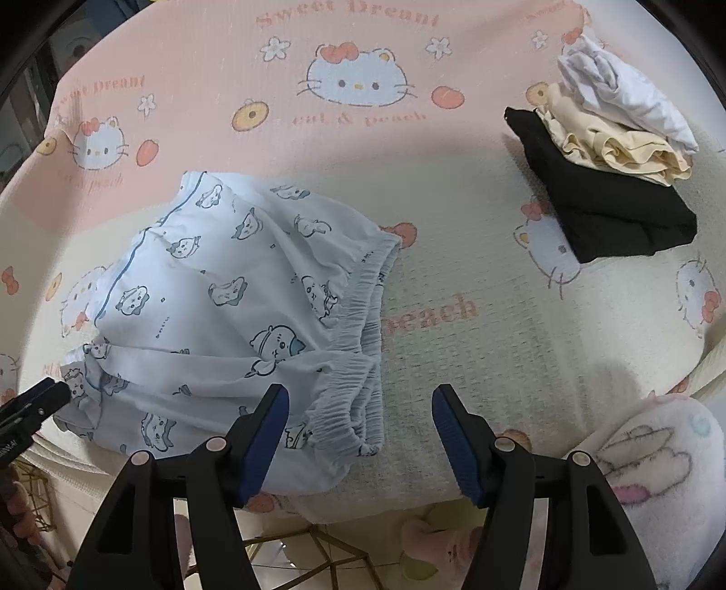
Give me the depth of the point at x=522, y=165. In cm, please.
29.4 centimeters

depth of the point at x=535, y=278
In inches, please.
8.3 inches

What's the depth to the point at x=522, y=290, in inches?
8.1 inches

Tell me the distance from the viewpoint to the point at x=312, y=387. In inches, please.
6.3 inches

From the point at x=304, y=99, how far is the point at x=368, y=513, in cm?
48.4 centimeters

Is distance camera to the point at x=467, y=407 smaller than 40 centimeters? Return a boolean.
true

